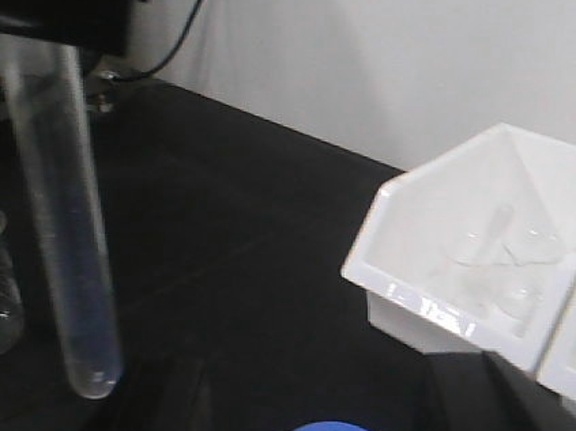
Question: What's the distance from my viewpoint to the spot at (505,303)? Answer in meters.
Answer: The camera is 0.563 meters from the spot at (505,303).

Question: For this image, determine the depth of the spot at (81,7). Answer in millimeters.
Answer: Maybe 184 millimeters.

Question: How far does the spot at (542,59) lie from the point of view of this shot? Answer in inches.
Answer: About 25.3 inches.

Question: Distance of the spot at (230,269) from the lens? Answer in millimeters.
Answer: Approximately 643 millimeters.

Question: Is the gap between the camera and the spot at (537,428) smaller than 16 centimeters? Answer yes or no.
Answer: Yes

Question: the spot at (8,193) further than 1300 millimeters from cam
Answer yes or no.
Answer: No

